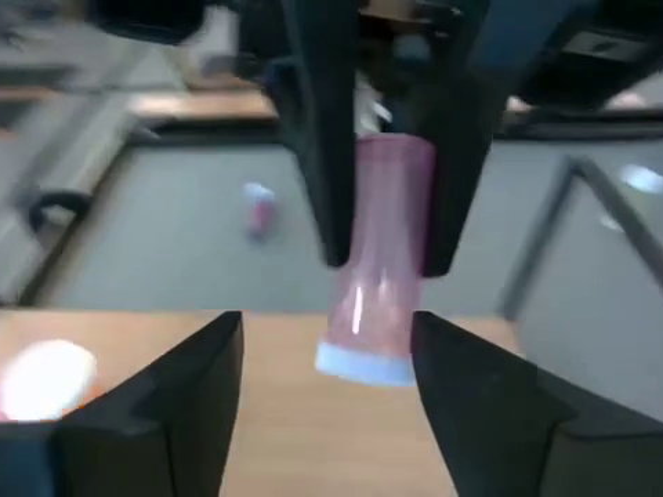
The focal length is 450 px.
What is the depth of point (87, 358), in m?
0.240
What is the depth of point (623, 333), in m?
0.358
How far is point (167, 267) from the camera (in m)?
0.446
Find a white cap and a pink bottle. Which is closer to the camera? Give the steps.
White cap: at (49, 377), depth ≈ 23.2 cm
Pink bottle: at (363, 354), depth ≈ 10.7 cm
Comparison: 10.7 < 23.2
Closer to the camera: pink bottle
